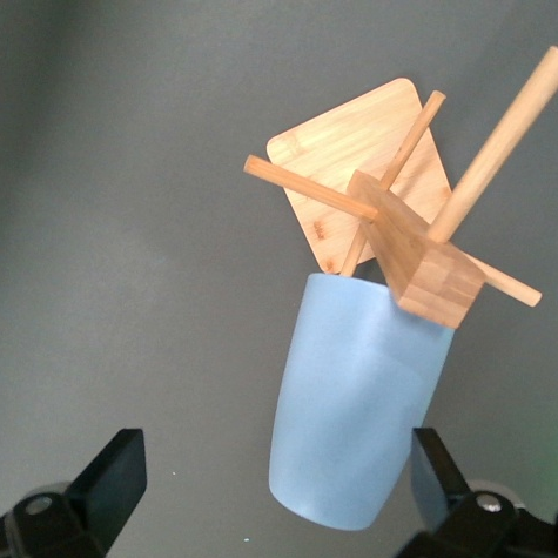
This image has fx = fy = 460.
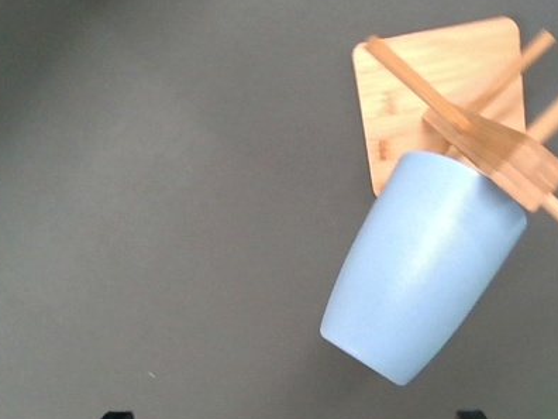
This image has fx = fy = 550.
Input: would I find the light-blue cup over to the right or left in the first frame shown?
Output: right
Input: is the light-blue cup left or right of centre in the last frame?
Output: right
